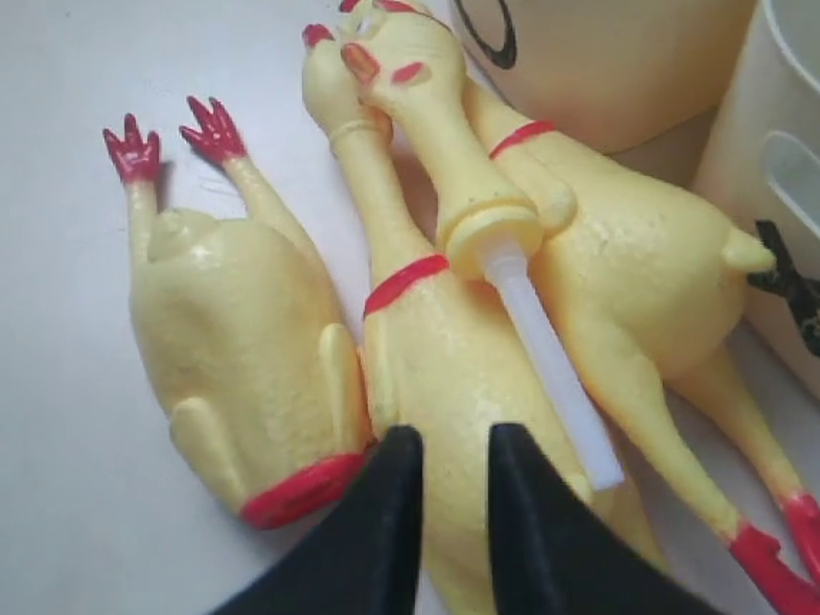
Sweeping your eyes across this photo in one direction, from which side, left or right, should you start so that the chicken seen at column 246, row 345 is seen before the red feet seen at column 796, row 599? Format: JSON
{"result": "left"}

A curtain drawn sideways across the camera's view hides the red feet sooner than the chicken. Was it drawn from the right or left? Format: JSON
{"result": "right"}

